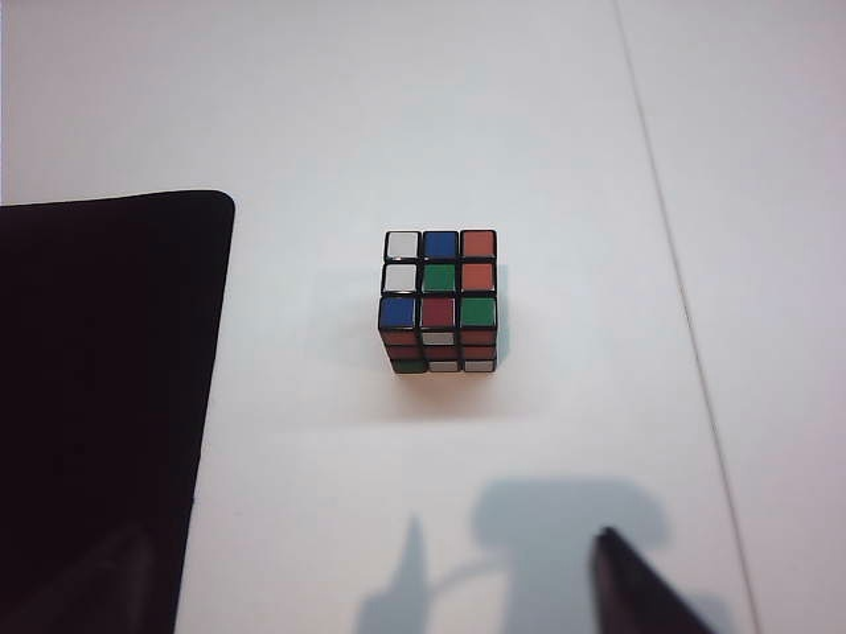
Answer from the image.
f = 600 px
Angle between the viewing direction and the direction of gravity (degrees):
26 degrees
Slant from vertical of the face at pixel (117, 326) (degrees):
90 degrees
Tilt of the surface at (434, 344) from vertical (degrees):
1 degree
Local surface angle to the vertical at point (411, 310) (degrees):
84 degrees
